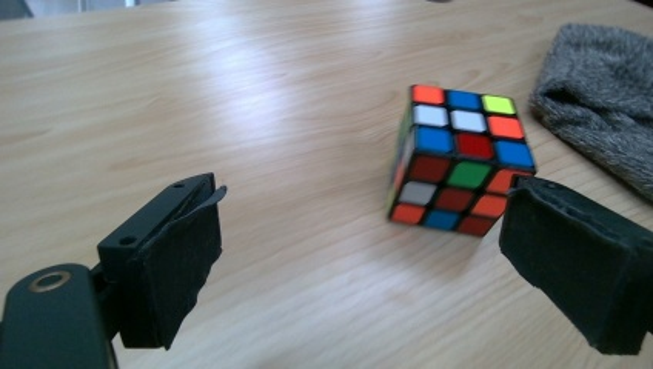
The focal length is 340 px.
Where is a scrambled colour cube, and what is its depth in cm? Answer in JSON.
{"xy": [461, 162], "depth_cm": 15.0}
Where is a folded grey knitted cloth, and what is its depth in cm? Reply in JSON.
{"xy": [601, 99], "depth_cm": 25.1}
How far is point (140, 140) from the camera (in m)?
0.23
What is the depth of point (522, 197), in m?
0.09
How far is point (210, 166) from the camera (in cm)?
21.3
